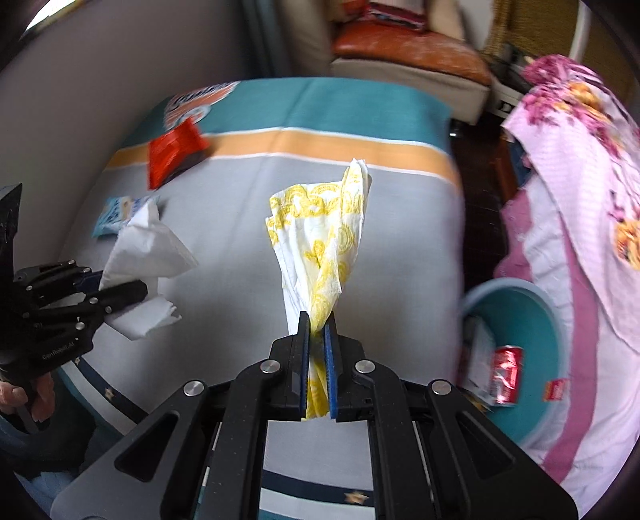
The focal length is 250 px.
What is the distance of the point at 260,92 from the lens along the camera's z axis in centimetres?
34.5

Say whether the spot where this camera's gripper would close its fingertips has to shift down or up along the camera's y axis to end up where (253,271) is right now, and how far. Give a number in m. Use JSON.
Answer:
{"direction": "up", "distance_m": 0.024}

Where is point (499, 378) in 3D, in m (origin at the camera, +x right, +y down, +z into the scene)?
(0.277, 0.182, 0.261)

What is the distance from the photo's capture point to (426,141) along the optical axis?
263 millimetres

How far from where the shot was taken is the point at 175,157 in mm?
263

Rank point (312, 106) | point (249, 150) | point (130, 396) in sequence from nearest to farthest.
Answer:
point (130, 396)
point (249, 150)
point (312, 106)

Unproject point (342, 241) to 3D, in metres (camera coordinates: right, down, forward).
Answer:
(0.012, -0.008, 0.115)

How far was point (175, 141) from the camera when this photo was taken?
25.7 centimetres

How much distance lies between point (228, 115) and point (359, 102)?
0.206 m

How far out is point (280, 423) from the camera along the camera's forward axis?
16.1 cm

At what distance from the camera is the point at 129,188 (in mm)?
294

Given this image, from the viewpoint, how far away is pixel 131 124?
16.66 inches

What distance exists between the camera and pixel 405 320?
0.185 m

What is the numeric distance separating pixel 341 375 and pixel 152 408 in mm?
221

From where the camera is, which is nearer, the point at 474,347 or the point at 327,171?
the point at 327,171

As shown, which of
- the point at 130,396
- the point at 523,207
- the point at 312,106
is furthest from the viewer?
the point at 523,207

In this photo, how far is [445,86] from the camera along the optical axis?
0.680 meters

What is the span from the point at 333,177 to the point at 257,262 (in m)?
0.118

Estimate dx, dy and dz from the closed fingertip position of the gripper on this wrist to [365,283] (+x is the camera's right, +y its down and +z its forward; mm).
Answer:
(40, -16, 73)

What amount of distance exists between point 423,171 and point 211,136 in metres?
0.293

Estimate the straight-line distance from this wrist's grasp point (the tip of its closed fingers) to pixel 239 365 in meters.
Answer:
0.099

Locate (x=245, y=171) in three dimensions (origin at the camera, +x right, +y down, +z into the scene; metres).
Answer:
(-0.082, -0.101, 0.267)

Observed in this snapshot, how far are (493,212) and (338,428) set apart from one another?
38.33 inches

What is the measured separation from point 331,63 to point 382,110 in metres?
0.705

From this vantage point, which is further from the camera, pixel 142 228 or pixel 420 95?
pixel 420 95

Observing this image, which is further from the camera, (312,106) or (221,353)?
(312,106)

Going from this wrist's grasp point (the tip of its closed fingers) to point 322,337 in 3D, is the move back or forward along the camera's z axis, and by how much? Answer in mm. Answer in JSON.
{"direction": "back", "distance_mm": 20}
